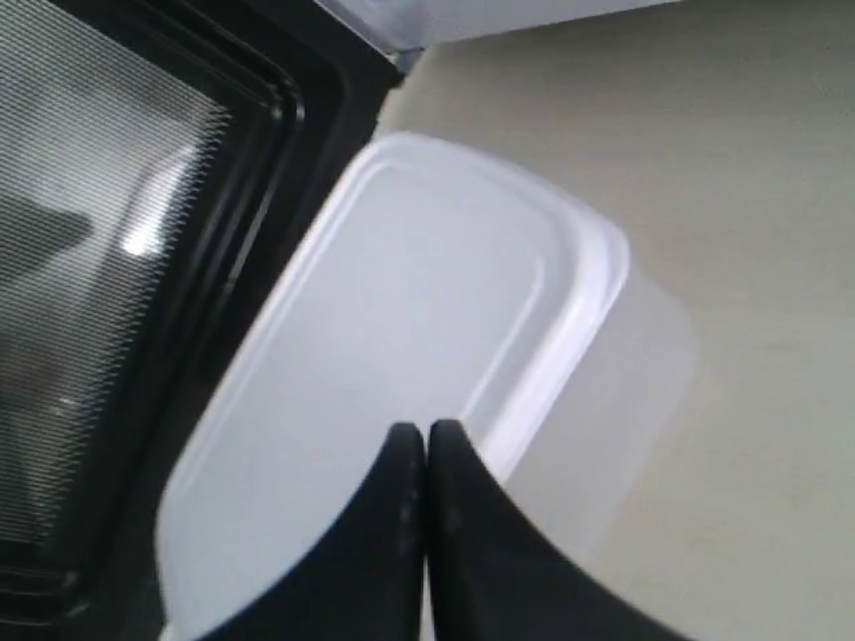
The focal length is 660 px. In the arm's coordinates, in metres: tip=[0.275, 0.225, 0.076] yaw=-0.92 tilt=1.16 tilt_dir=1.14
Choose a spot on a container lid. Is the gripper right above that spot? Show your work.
Container lid: at (408, 253)
Where the gripper would land: (668, 552)
Gap right in the image ≈ -0.049 m
Gap up in the image ≈ 0.097 m
Image right, in the arm's axes = (cos(yaw), sin(yaw)) = (cos(-0.92), sin(-0.92)) = (0.606, -0.796)
Image up, in the arm's axes = (-sin(yaw), cos(yaw)) = (0.796, 0.606)
Move = gap right · image right + gap up · image up = -0.049 · (0.606, -0.796) + 0.097 · (0.796, 0.606) = (0.048, 0.098) m
Goal = tip + move = (0.275, 0.225) + (0.048, 0.098) = (0.323, 0.323) m
Distance to move = √(0.048² + 0.098²) = 0.109 m
Lined up (within 0.02 m)? 0.109 ≥ 0.02, so no
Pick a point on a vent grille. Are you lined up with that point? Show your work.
Vent grille: at (111, 143)
Where the gripper would land: (668, 552)
Gap right in the image ≈ -0.158 m
Gap up in the image ≈ 0.173 m
Image right, in the arm's axes = (cos(yaw), sin(yaw)) = (cos(-0.92), sin(-0.92)) = (0.606, -0.796)
Image up, in the arm's axes = (-sin(yaw), cos(yaw)) = (0.796, 0.606)
Move = gap right · image right + gap up · image up = -0.158 · (0.606, -0.796) + 0.173 · (0.796, 0.606) = (0.042, 0.231) m
Goal = tip + move = (0.275, 0.225) + (0.042, 0.231) = (0.317, 0.456) m
Distance to move = √(0.042² + 0.231²) = 0.235 m
Lined up (within 0.02 m)? 0.235 ≥ 0.02, so no
